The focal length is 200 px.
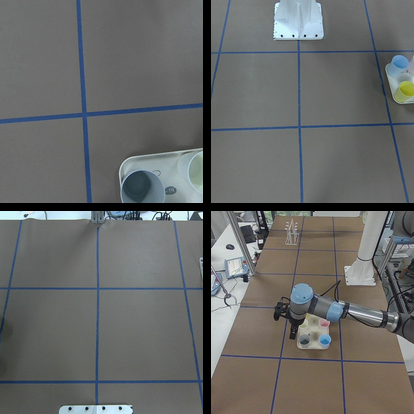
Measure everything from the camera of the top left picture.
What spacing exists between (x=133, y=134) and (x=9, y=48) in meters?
0.359

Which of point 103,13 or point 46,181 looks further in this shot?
point 103,13

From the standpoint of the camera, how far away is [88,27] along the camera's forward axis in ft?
1.631

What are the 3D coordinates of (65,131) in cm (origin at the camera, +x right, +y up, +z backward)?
(-7.9, -6.7, -44.4)

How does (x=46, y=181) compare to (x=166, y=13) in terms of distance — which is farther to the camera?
(x=166, y=13)

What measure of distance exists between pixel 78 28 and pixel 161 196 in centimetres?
41.7

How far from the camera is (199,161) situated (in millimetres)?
421

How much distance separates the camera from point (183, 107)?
45.0 cm

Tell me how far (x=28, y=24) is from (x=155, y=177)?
46.1 cm

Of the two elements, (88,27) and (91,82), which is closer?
(91,82)

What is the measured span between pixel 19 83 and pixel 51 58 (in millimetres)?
94

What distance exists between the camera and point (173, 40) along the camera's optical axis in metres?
0.486

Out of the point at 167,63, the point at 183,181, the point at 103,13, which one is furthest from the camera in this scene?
the point at 103,13

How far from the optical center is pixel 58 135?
17.41 inches

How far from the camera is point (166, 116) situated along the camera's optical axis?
447mm

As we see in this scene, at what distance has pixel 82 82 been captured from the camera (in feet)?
1.533

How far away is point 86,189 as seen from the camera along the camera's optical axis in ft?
1.370

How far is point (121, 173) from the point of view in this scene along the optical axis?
16.37 inches

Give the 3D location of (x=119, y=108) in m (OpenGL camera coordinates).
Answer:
(0.042, -0.017, -0.452)

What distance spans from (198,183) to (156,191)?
95mm

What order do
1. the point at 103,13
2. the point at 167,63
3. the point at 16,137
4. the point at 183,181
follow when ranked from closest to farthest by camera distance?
the point at 183,181, the point at 16,137, the point at 167,63, the point at 103,13

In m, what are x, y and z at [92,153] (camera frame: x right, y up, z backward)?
(-0.019, -0.115, -0.433)
